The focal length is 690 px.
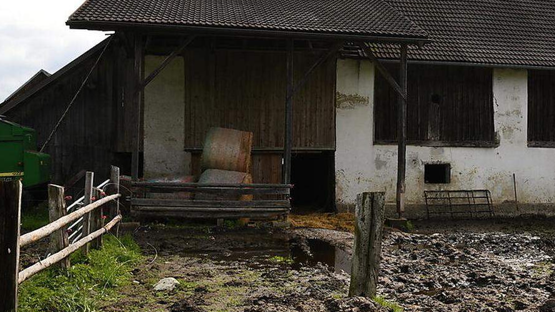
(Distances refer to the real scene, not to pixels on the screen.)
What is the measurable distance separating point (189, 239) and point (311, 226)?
2.97m

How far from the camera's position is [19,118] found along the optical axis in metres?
16.3

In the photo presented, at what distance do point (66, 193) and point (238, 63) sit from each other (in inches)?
195

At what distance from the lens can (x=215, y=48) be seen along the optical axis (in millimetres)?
15469

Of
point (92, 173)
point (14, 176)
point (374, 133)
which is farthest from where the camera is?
point (374, 133)

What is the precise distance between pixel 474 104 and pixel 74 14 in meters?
9.99

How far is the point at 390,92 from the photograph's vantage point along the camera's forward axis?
55.8 feet

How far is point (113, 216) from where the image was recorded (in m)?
10.8

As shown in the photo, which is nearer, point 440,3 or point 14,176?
point 14,176

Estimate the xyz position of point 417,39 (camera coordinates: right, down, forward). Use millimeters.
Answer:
(2888, -2410, 14255)

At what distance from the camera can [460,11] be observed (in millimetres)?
19161

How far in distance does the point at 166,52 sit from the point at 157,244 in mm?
5780

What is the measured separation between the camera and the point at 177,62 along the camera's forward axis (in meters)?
15.5

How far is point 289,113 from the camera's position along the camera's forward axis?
14.2 metres

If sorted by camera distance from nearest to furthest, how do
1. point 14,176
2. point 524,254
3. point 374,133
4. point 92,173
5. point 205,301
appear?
point 205,301, point 92,173, point 524,254, point 14,176, point 374,133

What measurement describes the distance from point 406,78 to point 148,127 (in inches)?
231

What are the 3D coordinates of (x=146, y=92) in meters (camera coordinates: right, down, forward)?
(-2.90, -1.41, 15.47)

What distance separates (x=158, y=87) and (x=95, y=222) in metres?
6.79

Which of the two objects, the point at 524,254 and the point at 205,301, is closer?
the point at 205,301

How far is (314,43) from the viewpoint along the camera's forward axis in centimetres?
1602

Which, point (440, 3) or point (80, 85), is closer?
point (80, 85)

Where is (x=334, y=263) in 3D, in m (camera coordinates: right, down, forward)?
(0.80, 1.52, 9.77)

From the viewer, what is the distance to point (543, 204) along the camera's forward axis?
17.6 metres
